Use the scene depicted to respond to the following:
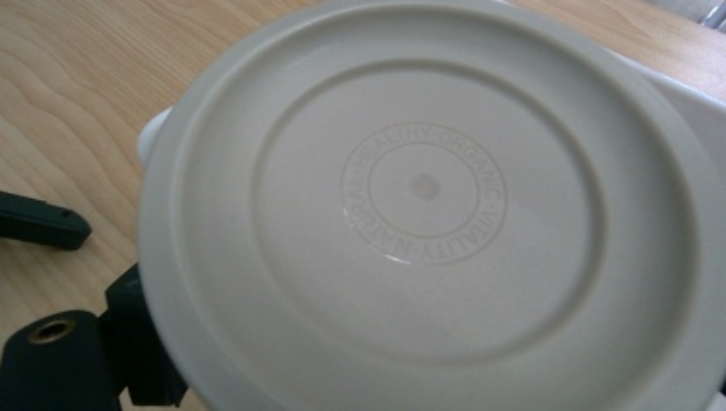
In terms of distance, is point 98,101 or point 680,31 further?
point 680,31

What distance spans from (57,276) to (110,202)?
41mm

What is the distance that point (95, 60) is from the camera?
0.248 metres

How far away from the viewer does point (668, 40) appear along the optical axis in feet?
0.920

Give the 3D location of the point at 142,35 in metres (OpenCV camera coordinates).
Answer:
(-0.157, -0.122, 0.265)

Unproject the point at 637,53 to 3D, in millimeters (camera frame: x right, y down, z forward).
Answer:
(202, -111, 271)

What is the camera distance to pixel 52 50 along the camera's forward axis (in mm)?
253

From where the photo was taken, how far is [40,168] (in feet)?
0.660

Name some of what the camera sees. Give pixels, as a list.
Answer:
- round off-white plate (425, 206)

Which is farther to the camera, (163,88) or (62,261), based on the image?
(163,88)

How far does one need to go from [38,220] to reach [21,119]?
0.362ft

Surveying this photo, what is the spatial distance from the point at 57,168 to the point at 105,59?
0.093 m

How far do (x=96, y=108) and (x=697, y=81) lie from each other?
0.396 meters

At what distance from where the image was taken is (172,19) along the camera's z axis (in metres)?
0.275

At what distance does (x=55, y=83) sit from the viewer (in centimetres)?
23.6

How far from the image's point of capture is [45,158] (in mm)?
205

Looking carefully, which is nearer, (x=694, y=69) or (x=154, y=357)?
(x=154, y=357)

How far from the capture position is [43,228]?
157 millimetres
